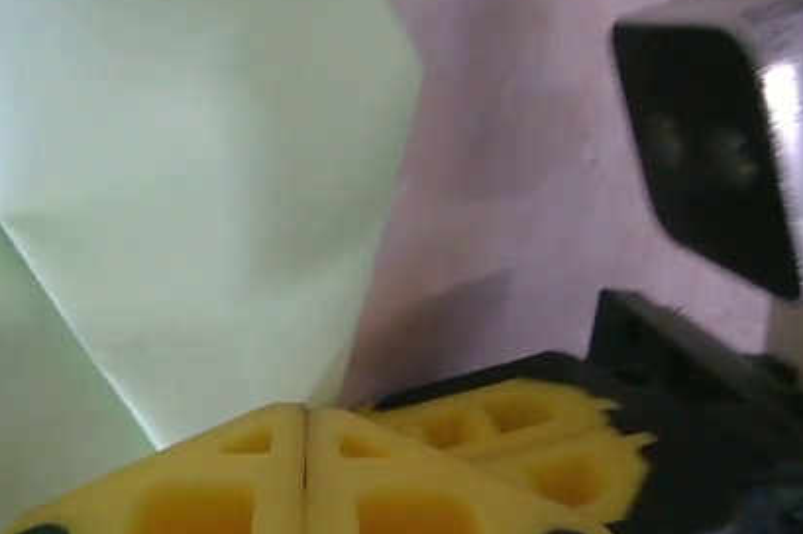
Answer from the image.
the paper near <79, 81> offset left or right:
Left 0.9 inches.
